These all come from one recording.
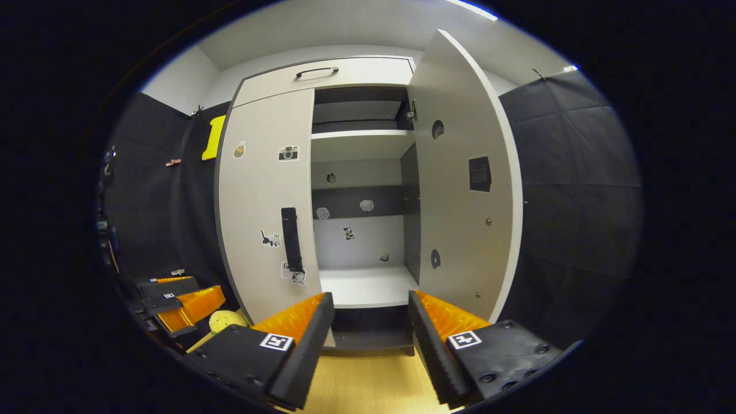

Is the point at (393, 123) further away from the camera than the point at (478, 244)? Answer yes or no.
yes

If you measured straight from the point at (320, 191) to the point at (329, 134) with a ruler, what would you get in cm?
27.0 cm or so.

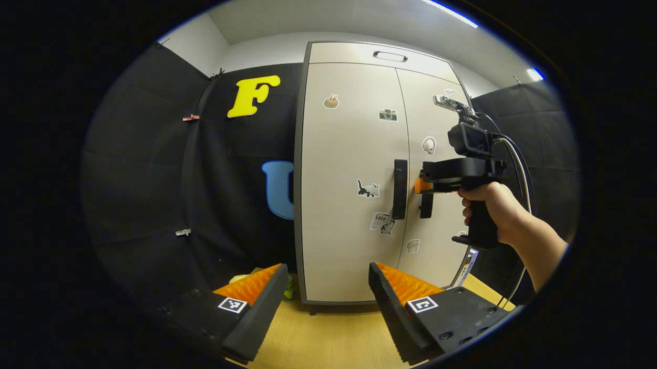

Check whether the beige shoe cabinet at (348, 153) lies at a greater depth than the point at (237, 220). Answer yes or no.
no

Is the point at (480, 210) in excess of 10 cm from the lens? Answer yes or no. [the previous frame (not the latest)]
yes

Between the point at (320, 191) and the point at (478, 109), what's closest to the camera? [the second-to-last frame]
That would be the point at (478, 109).

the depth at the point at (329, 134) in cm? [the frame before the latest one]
38.6 cm from the camera.

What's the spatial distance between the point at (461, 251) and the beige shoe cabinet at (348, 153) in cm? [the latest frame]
Best guess: 50.0 cm.

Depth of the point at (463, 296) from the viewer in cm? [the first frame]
Approximately 19.3 cm.

